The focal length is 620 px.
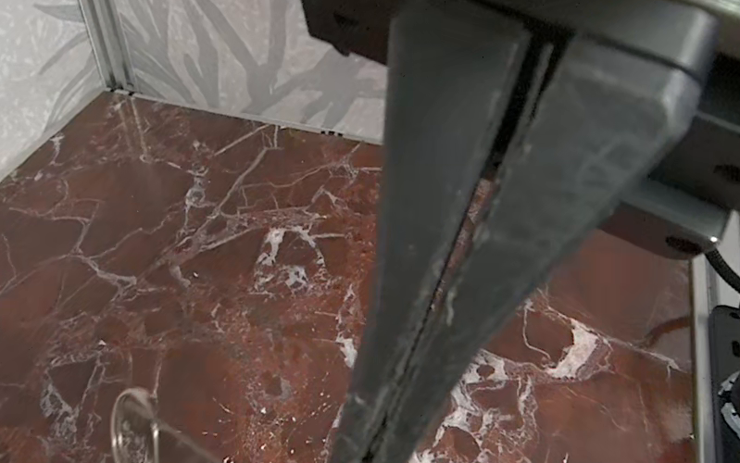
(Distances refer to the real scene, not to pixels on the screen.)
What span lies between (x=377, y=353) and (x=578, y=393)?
1.415 feet

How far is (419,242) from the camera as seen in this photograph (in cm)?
10.1

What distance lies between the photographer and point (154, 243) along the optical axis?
0.61m

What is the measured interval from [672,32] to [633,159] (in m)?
0.02

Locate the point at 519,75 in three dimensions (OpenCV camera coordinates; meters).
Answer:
(0.023, -0.023, 0.103)

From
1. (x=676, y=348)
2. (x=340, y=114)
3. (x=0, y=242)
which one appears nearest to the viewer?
(x=676, y=348)

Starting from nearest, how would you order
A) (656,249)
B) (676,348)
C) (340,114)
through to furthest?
(656,249)
(676,348)
(340,114)

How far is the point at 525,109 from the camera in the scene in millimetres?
106

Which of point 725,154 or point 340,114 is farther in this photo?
point 340,114

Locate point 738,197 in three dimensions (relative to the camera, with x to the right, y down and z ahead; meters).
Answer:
(0.073, -0.006, 0.131)

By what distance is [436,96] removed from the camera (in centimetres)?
10.0

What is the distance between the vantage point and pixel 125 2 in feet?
2.68

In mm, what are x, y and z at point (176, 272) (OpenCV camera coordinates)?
(-185, 38, 577)

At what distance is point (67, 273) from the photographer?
57.4cm

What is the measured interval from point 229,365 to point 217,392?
0.03 m

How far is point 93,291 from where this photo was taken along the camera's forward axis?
559 millimetres

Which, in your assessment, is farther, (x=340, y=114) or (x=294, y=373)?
(x=340, y=114)

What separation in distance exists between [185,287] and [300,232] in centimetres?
12.4

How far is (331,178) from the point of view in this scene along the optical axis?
0.68m

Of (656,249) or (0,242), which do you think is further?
(0,242)

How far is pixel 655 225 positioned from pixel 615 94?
0.185ft

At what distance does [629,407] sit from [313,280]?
0.28 meters

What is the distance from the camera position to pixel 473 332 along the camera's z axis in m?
0.10
